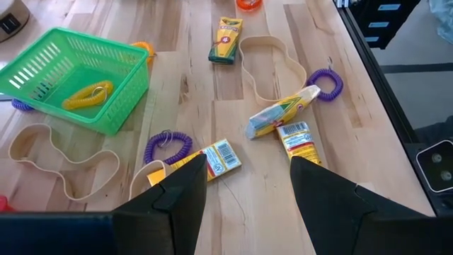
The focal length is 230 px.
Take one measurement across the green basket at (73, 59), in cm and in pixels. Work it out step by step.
True size ≈ 15.3 cm
Edge pixels: (18, 56), (140, 96)
Apparent size = √((140 − 18)² + (96 − 56)²) = 128 px
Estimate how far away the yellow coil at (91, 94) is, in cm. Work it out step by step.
True size ≈ 6.6 cm
Edge pixels: (62, 105), (112, 88)
Apparent size = √((112 − 62)² + (105 − 88)²) = 53 px
Depth = focal length × true size / apparent size = 230 × 6.6 / 53 = 28.6 cm
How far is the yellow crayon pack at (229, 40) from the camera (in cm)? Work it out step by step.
True size ≈ 3.3 cm
Edge pixels: (216, 38), (237, 42)
Apparent size = √((237 − 216)² + (42 − 38)²) = 21 px
Depth = focal length × true size / apparent size = 230 × 3.3 / 21 = 36.1 cm
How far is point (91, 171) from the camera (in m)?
0.263
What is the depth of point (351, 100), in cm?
30.6
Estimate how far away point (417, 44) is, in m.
1.646
